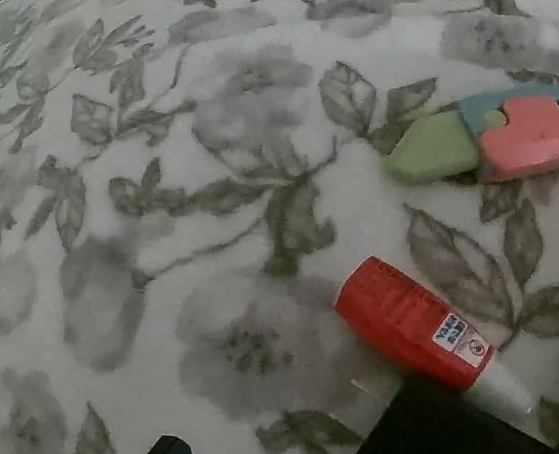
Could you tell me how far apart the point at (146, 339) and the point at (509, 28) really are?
22.9 cm

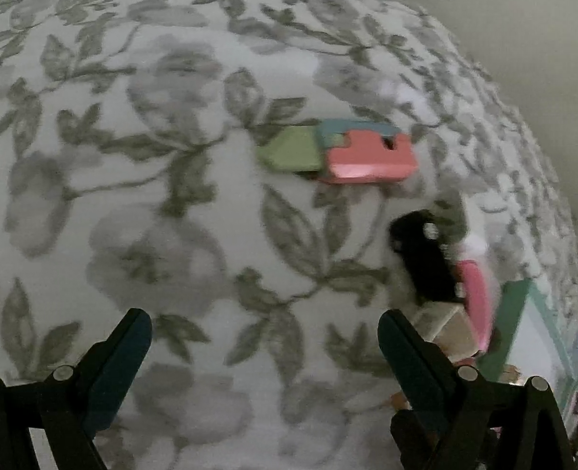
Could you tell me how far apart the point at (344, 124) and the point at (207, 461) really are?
21.4 cm

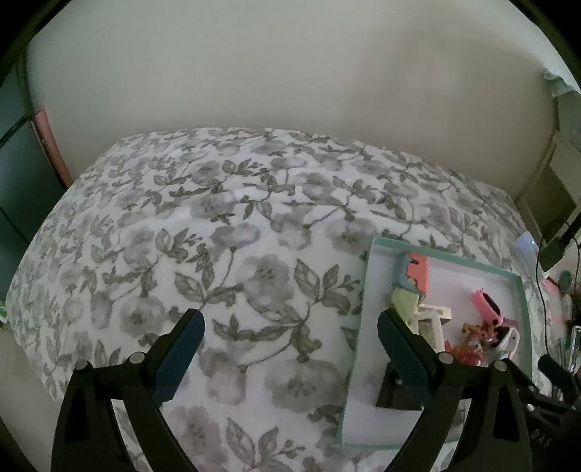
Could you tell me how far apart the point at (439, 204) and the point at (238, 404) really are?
42.8 cm

